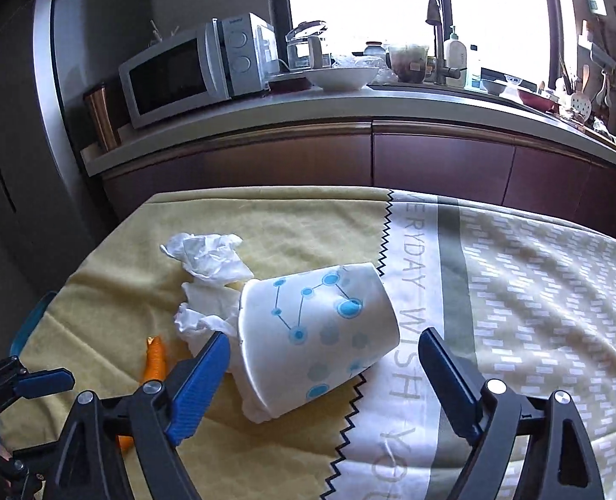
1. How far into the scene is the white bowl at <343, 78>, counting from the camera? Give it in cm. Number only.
50.3
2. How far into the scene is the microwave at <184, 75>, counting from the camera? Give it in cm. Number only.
54.5
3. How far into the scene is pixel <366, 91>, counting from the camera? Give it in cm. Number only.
49.0
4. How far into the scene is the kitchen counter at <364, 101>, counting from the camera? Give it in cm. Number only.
42.7
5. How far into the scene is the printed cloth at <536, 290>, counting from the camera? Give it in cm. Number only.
15.4
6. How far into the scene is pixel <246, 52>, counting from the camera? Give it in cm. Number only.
53.0
